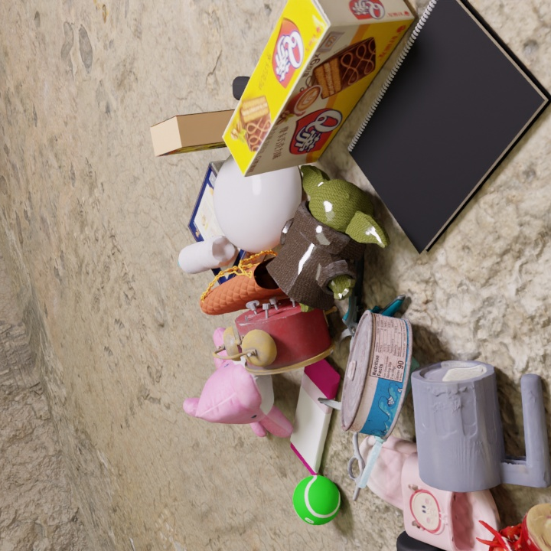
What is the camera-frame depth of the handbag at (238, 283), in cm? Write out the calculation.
Edge pixels: (199, 305), (277, 284)
Real size across the line of sight ≈ 10.5 cm
Size in the image = √((277 − 199)² + (305 − 284)²) = 81 px
Focal length ≈ 700 px
Distance = focal length × real size / size in the image = 700 × 10.5 / 81 = 90.7 cm
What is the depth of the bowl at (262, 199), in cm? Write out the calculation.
Edge pixels: (233, 159), (233, 245)
Real size across the line of sight ≈ 11.3 cm
Size in the image = 245 − 159 = 86 px
Distance = focal length × real size / size in the image = 700 × 11.3 / 86 = 92.0 cm
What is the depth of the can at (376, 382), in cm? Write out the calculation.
Edge pixels: (388, 316), (365, 434)
Real size across the line of sight ≈ 12.7 cm
Size in the image = √((388 − 365)² + (434 − 316)²) = 120 px
Distance = focal length × real size / size in the image = 700 × 12.7 / 120 = 74.1 cm
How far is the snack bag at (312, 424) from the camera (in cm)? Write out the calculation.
Edge pixels: (326, 359), (302, 463)
Real size across the line of sight ≈ 14.6 cm
Size in the image = √((326 − 302)² + (463 − 359)²) = 107 px
Distance = focal length × real size / size in the image = 700 × 14.6 / 107 = 95.5 cm
